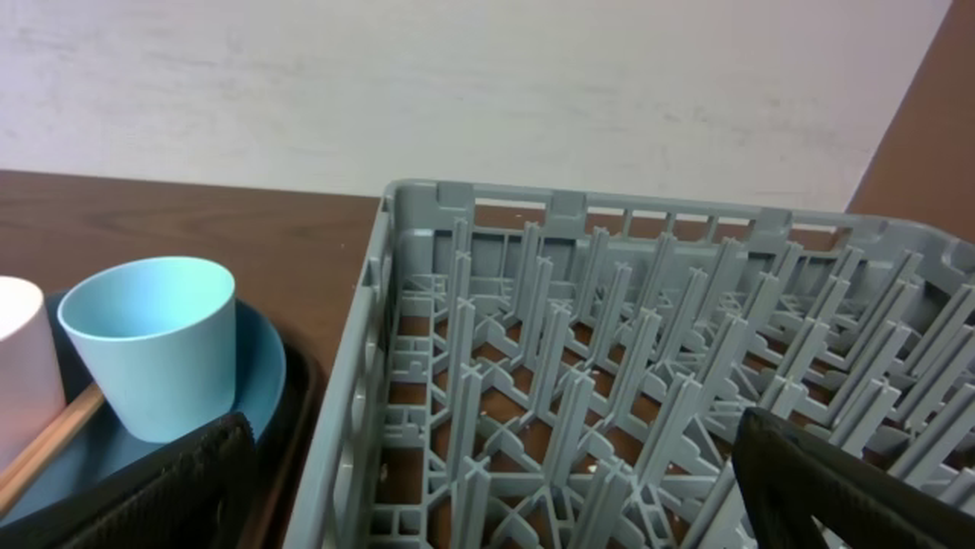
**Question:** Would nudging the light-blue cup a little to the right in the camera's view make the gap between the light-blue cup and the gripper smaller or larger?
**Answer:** smaller

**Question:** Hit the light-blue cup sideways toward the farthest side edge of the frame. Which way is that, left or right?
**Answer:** right

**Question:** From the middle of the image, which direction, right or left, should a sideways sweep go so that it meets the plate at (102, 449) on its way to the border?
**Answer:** left

